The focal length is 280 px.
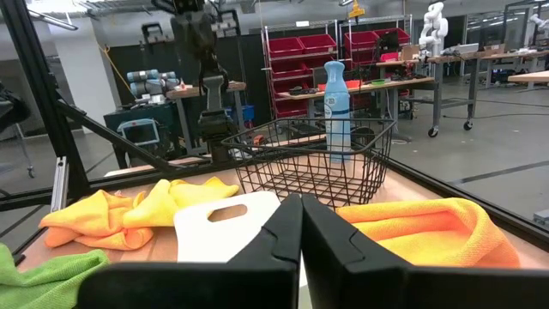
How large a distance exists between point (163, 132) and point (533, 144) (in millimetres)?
3573

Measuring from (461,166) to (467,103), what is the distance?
148.0 cm

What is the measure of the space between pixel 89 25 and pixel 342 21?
3.911m

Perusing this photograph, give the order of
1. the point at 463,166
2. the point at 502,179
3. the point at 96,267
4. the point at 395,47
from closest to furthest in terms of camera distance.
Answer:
the point at 96,267 < the point at 502,179 < the point at 463,166 < the point at 395,47

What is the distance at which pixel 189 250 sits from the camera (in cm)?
34.9

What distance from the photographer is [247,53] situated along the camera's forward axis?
153.96 inches

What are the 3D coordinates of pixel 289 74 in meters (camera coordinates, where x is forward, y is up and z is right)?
(3.924, 1.150, 0.194)

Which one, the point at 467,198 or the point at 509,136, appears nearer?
the point at 467,198

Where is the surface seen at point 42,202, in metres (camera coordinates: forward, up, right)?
(0.663, -0.114, -0.563)

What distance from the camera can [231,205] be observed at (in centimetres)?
38.7

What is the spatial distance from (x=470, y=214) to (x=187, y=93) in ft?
8.413

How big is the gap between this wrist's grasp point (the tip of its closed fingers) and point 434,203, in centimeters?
28.7

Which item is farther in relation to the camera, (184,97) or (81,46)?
(81,46)

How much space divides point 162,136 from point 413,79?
2.864m

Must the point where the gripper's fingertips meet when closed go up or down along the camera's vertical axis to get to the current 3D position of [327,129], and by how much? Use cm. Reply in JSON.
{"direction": "up", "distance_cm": 8.3}

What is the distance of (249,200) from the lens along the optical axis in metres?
0.392

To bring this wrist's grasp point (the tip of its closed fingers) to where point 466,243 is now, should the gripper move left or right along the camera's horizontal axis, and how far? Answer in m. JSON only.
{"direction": "right", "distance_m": 0.177}

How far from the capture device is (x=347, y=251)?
6.3 centimetres

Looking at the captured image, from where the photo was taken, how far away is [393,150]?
3.078 metres

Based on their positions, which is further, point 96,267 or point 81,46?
point 81,46

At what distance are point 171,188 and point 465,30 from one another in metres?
5.682

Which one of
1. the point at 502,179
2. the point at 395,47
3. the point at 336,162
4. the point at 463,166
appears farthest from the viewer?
the point at 395,47

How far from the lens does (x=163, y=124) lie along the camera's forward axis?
2528 mm

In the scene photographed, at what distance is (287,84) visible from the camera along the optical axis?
13.005 feet

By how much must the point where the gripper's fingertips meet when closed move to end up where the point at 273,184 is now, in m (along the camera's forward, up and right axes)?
(0.498, -0.043, -0.016)

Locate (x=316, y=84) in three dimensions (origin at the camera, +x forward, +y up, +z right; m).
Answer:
(3.594, 0.920, 0.522)

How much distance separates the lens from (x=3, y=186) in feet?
9.871
